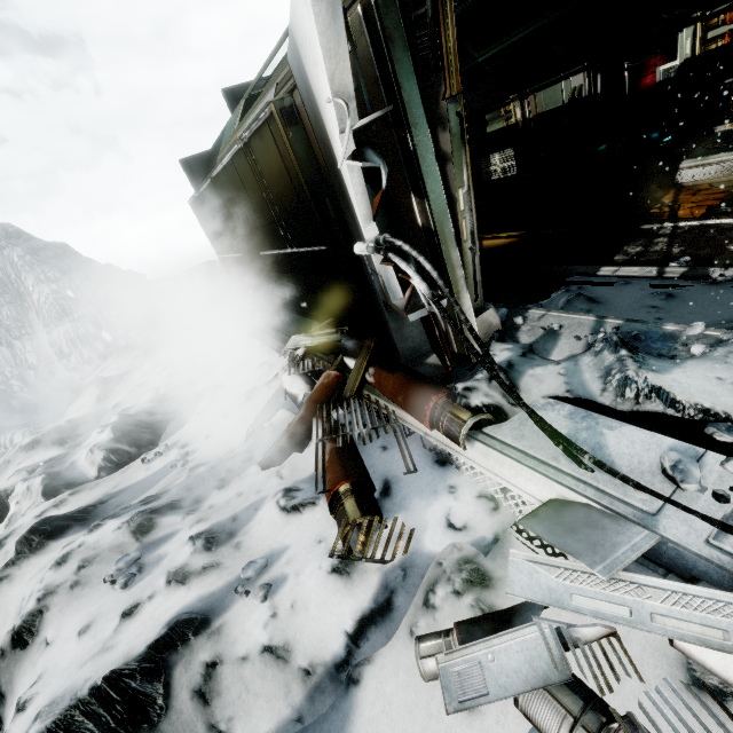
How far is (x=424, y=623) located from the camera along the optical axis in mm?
1979

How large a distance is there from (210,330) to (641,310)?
881 cm

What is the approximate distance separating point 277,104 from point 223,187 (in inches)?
123

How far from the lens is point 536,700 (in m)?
1.38

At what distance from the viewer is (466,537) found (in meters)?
2.26

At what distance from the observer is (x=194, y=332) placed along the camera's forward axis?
9.81m

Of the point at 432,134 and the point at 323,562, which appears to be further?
the point at 432,134

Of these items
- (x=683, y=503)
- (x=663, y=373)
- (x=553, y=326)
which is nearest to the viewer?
(x=683, y=503)

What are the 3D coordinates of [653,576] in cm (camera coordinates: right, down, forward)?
(121, 88, 154)

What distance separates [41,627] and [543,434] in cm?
359

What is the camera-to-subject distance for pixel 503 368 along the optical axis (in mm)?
2861

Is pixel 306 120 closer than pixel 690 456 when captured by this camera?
No

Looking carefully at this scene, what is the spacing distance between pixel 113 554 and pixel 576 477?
330cm

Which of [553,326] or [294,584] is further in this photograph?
[553,326]

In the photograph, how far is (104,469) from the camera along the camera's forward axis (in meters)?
4.83

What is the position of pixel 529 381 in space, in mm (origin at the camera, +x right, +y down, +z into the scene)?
(1234, 117, 2771)

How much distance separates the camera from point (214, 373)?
6461 millimetres

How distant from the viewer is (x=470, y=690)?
4.94 ft

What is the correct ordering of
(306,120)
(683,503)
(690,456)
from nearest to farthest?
(683,503)
(690,456)
(306,120)

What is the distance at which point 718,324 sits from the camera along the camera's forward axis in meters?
3.05

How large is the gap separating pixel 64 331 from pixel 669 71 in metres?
16.9

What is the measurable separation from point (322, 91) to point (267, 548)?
297 centimetres

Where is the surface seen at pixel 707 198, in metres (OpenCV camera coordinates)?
(5.11, -2.52, 5.50)
